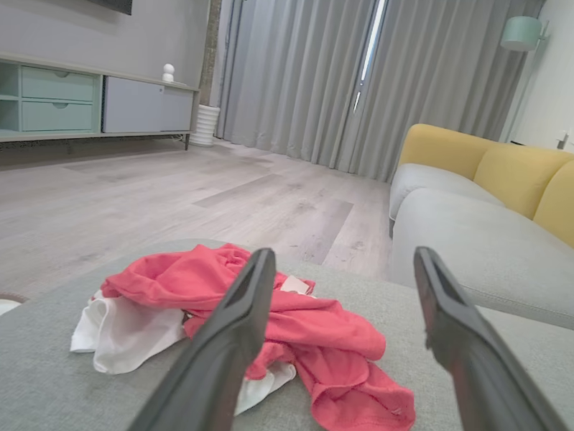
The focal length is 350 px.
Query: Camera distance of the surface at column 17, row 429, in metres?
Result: 0.218 m
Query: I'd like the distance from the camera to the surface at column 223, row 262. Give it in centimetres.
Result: 32.1 cm
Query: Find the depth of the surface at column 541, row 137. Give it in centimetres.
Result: 226.3 cm
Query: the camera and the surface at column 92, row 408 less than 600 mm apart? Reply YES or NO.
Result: YES
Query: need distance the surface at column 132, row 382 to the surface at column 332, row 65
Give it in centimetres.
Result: 372.2 cm
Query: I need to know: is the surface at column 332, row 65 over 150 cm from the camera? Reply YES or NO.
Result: YES
